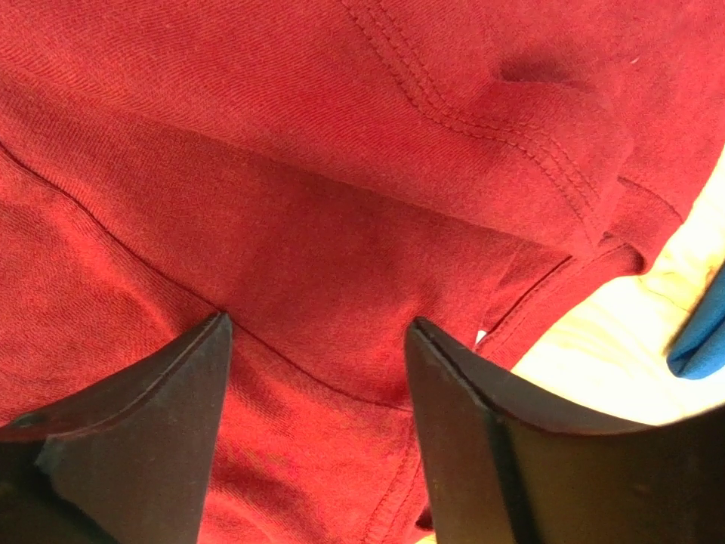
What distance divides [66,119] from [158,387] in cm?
6.8

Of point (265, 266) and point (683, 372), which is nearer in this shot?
point (265, 266)

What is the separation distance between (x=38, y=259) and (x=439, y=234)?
113 mm

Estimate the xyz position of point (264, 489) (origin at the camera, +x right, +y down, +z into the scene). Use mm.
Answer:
(-35, 78, 171)

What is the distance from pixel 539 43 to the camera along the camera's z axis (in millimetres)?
148

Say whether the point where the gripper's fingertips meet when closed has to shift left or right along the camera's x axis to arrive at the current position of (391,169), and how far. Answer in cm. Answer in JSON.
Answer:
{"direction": "right", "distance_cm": 2.2}

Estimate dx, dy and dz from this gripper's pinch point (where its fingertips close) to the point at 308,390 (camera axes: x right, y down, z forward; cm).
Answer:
(-0.3, 2.2, 0.8)

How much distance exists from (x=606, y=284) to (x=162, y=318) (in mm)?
167

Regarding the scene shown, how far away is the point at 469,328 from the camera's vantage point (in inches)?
6.76

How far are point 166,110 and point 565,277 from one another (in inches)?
5.88

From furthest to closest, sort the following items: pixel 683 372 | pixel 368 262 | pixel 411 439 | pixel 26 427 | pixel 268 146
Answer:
1. pixel 683 372
2. pixel 411 439
3. pixel 368 262
4. pixel 268 146
5. pixel 26 427

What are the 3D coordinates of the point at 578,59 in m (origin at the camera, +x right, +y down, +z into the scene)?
(0.065, -0.065, 0.154)

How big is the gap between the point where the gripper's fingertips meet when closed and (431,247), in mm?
43

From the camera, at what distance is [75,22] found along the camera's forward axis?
9.7 centimetres

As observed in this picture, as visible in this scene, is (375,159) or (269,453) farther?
(269,453)

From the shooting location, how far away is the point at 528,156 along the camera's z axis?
0.139 meters

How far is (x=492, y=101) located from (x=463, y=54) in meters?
0.015

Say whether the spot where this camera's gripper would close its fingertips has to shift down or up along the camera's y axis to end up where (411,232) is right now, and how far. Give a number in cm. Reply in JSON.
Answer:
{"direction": "up", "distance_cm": 2.9}

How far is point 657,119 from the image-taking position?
0.575 feet

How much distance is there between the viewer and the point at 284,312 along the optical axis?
148 mm

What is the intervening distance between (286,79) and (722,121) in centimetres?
15.9

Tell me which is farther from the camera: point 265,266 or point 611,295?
point 611,295

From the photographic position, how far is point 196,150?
4.80 inches

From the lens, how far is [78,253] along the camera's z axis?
0.401 feet

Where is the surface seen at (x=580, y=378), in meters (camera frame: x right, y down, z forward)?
(0.103, 0.051, 0.242)

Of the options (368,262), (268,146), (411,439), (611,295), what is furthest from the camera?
(611,295)

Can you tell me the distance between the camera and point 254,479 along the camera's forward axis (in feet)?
0.554
